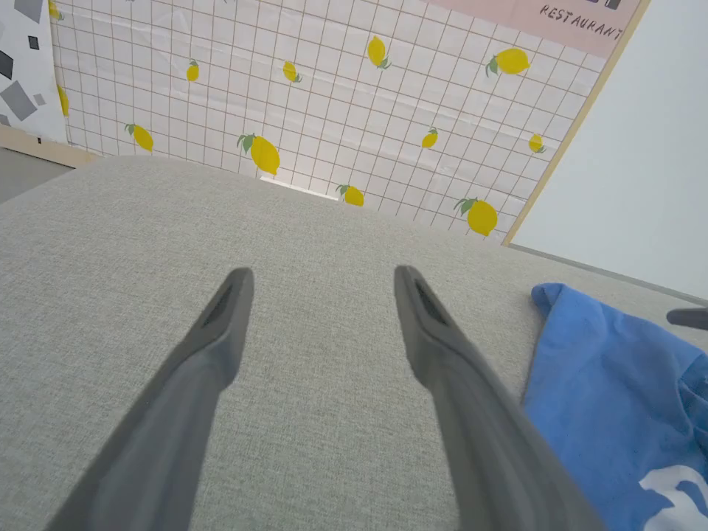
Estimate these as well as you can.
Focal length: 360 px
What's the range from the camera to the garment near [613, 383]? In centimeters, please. 27.6 cm
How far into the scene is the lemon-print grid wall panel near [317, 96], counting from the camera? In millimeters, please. 814 mm
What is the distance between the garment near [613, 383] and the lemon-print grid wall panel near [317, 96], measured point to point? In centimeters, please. 77.0 cm
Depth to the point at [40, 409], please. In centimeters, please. 15.4 cm
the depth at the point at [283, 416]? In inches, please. 7.5 in
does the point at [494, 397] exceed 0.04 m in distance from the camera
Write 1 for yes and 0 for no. 1
